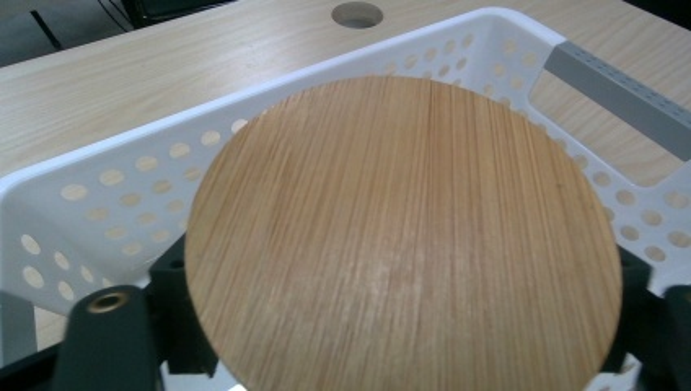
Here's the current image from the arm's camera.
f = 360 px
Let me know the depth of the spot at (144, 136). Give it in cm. 14.0
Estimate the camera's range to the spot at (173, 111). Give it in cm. 25.8
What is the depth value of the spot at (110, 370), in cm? 5.4
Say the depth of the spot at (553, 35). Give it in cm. 18.7
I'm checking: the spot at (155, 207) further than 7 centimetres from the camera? yes
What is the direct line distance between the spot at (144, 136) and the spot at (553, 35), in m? 0.206
